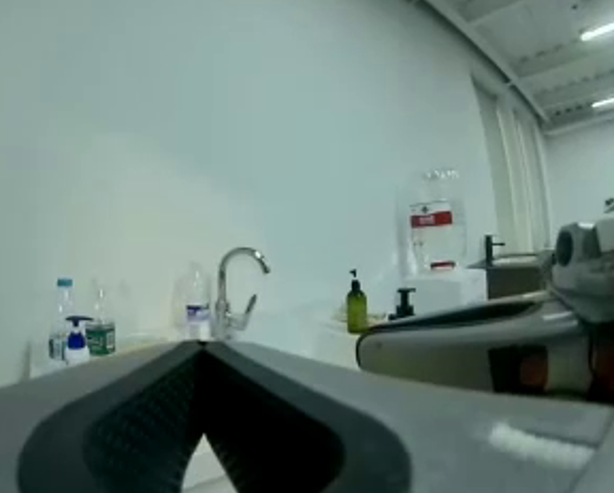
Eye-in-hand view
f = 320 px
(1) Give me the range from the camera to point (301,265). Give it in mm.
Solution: 1196 millimeters.
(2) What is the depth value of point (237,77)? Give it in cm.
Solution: 99.6 centimeters.
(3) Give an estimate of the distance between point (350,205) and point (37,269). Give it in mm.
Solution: 1173 millimeters.
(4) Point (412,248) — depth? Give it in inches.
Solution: 62.7 inches.
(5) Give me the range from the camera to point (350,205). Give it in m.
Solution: 1.405 meters.
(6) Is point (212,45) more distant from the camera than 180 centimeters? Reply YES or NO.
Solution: NO.
